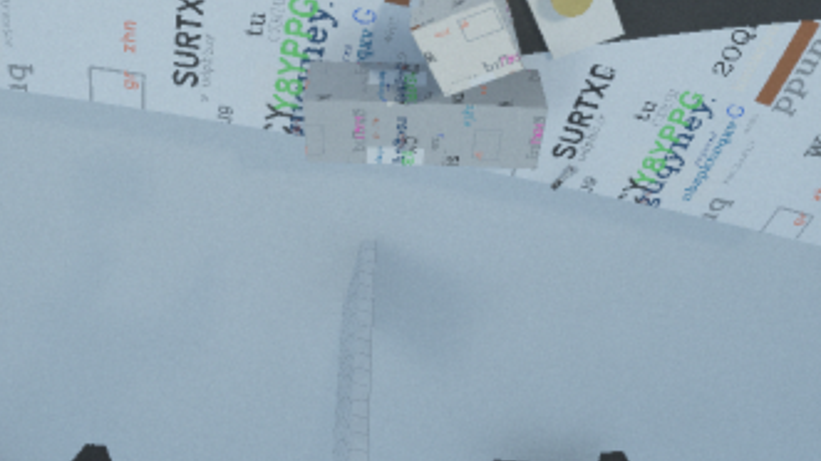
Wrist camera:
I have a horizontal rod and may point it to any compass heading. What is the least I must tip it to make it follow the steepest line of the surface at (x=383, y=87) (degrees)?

~90 deg

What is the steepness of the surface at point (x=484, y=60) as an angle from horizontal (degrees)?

~0 deg

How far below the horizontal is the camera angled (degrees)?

~45 deg

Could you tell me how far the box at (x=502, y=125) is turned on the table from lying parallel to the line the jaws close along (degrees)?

~2 deg

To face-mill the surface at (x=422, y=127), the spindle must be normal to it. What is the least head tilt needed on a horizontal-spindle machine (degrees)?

~90 deg

